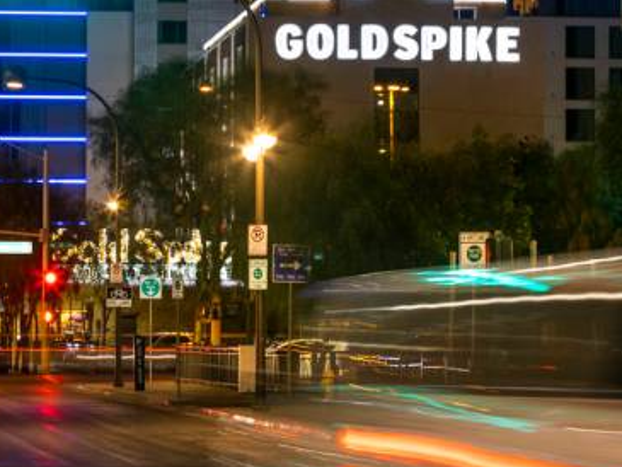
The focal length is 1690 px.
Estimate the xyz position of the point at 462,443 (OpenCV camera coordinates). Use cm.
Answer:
(195, 271, 2191)

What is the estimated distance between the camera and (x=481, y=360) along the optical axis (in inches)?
1214

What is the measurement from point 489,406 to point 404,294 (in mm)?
11178

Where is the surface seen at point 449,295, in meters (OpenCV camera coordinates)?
(2.66, 1.20, 32.72)

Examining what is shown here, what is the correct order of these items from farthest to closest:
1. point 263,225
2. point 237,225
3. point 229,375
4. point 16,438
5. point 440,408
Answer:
point 237,225
point 229,375
point 263,225
point 16,438
point 440,408

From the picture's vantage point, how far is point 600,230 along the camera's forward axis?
71172mm

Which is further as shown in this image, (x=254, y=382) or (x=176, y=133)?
(x=176, y=133)

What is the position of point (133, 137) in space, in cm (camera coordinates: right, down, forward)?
(-684, -371, 6496)

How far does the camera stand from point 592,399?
77.4ft

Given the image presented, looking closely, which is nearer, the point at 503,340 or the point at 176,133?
the point at 503,340

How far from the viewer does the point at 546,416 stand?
20680mm

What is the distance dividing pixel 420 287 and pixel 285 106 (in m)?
35.4

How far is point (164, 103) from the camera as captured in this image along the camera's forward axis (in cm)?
6782

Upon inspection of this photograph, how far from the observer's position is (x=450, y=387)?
30725 millimetres

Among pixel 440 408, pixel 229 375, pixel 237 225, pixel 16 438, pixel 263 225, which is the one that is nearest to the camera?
pixel 440 408

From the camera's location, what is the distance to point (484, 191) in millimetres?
73446

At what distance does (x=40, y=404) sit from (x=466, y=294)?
56.4 feet

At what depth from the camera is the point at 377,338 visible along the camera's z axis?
1439 inches

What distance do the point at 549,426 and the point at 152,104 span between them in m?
49.5

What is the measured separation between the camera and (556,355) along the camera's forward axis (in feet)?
91.2

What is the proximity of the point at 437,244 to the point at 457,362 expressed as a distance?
1493 inches

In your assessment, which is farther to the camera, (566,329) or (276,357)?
(276,357)

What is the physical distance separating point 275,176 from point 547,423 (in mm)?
45126
